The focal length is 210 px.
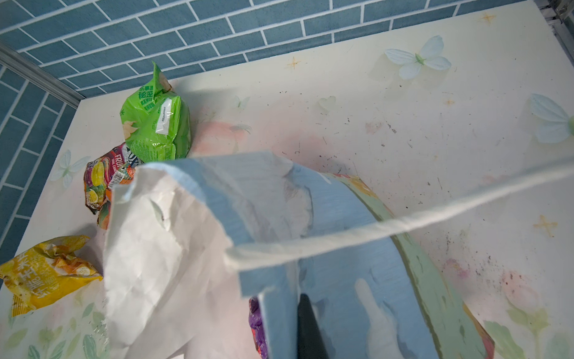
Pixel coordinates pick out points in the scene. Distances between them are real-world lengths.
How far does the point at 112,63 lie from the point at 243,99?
14.80 inches

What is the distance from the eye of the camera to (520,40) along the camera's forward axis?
37.0 centimetres

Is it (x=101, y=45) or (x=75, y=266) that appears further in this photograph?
(x=101, y=45)

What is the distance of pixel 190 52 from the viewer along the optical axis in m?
0.53

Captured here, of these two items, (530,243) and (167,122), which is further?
(167,122)

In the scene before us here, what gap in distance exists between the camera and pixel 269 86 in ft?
1.56

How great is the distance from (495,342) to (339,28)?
56.1cm

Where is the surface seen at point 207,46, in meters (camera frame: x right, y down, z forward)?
(-0.191, -0.296, 0.512)

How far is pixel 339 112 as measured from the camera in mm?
407

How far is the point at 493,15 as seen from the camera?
15.82 inches

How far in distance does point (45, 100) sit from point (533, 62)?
1113 millimetres

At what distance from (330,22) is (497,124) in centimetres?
36.1

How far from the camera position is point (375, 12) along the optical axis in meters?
0.44

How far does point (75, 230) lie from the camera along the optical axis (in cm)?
46.7

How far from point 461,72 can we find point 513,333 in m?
0.38

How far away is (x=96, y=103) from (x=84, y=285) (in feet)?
1.54

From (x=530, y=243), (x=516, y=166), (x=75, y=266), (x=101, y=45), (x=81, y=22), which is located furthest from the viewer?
(x=101, y=45)

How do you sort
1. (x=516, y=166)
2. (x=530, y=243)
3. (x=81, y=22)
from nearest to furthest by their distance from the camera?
(x=530, y=243), (x=516, y=166), (x=81, y=22)

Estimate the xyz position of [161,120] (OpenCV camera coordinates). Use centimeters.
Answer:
(-22.6, -9.8, 38.2)

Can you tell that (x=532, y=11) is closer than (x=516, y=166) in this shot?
No

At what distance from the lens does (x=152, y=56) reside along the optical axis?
0.54 m

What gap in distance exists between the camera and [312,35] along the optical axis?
484 millimetres

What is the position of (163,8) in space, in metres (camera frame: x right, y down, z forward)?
(-0.253, -0.325, 0.441)
